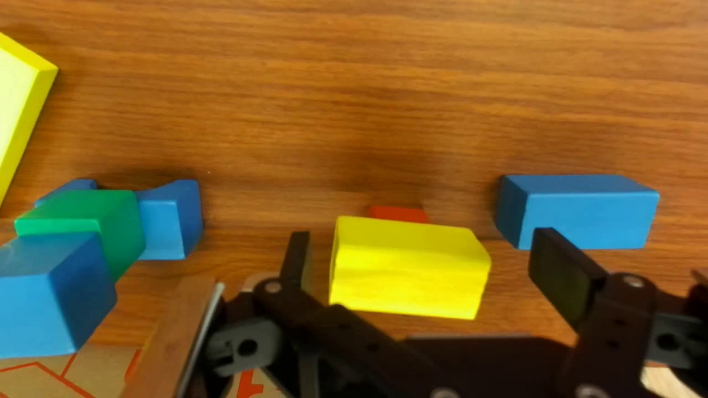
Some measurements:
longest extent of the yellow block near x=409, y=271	6.1 centimetres
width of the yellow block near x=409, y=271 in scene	3.8 centimetres
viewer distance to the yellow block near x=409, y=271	15.5 centimetres
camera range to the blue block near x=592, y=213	17.7 centimetres
